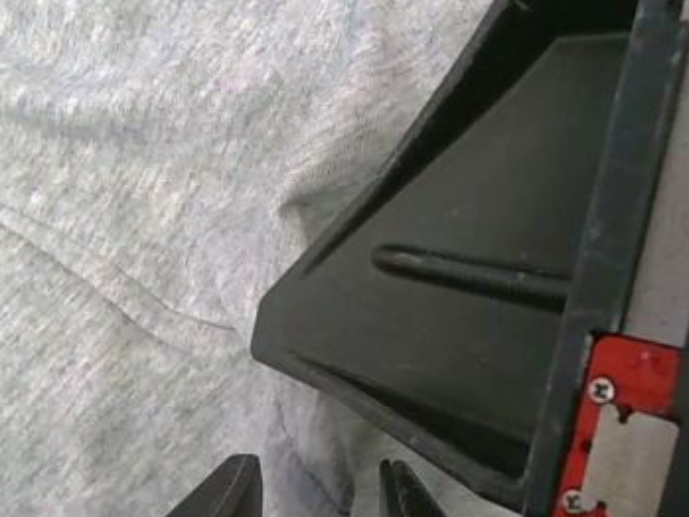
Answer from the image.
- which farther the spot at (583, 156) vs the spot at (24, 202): the spot at (24, 202)
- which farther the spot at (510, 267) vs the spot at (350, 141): the spot at (350, 141)
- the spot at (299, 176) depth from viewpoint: 17.2 cm
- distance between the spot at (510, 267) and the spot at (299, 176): 7.8 cm
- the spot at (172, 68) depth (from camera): 17.8 cm
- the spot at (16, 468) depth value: 18.6 cm
